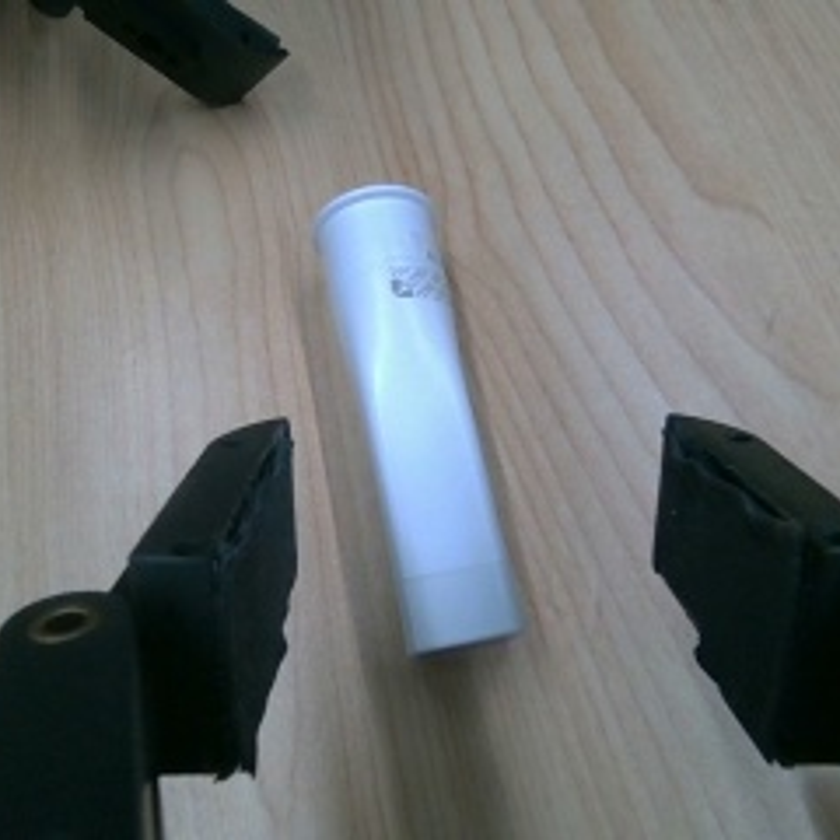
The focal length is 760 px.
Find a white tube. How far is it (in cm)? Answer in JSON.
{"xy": [421, 411], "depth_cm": 13.6}
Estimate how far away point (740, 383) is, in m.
0.161
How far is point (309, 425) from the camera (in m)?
0.157
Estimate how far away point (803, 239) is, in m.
0.175
